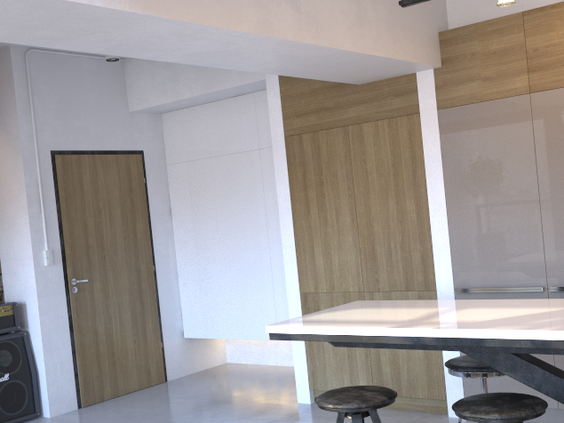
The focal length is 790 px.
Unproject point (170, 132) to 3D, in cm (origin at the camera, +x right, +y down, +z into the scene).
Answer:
(-103, -73, 733)

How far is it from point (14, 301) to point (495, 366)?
4278mm

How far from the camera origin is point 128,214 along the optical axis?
6958 millimetres

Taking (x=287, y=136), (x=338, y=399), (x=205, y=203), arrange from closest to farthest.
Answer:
(x=338, y=399) < (x=287, y=136) < (x=205, y=203)

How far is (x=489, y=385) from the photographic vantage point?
4.95 m

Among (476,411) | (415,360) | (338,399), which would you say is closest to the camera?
(476,411)

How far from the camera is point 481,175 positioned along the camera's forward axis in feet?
16.1

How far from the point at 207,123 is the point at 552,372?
4.40 metres

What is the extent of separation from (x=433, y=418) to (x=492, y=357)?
1.85 m

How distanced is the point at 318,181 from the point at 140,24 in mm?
2657

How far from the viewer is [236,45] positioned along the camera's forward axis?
12.4 feet

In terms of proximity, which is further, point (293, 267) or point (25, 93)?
point (25, 93)

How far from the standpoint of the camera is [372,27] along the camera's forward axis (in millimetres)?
4400

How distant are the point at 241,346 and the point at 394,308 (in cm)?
400

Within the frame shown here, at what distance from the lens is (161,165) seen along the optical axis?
734 centimetres

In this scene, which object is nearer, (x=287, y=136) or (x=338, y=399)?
(x=338, y=399)

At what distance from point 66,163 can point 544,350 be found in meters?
4.40

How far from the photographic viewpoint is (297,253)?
5823 mm

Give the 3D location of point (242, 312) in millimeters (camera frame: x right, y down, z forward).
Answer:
(-353, 890, 6918)

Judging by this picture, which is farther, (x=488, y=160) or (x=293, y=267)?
(x=293, y=267)

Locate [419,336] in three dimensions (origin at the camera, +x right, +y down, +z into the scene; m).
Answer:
(0.57, 0.51, 3.24)

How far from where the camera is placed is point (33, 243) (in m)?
6.18

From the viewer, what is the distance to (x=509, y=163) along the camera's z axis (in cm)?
480
